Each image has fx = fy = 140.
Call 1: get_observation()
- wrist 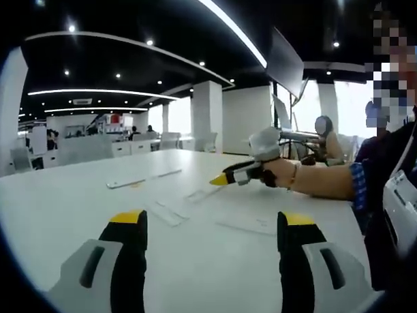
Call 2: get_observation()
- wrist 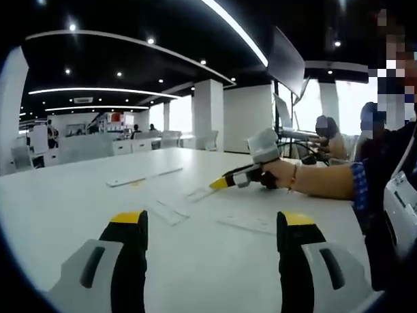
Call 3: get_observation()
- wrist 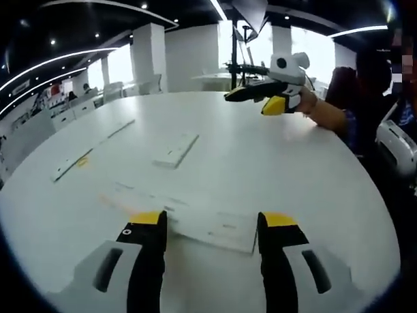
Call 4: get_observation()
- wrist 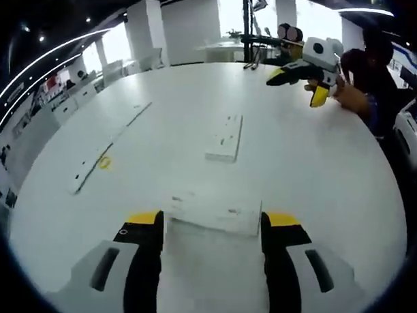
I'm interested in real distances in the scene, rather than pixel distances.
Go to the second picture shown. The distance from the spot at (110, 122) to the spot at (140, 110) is 5.1 feet.
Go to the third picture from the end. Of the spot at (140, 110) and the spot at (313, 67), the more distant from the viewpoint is the spot at (140, 110).
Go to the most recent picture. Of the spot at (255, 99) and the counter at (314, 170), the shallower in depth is the counter at (314, 170).
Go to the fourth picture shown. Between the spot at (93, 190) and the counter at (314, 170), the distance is 1.1 feet.
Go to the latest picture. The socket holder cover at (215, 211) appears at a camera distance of 0.5 feet.
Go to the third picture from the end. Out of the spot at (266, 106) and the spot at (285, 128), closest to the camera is the spot at (285, 128).
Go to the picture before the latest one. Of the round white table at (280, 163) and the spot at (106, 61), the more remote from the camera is the spot at (106, 61).
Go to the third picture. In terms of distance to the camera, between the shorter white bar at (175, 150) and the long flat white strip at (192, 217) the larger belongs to the shorter white bar.
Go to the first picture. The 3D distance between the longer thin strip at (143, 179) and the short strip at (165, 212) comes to 0.9 feet.
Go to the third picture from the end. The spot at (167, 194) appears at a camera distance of 1.2 feet.
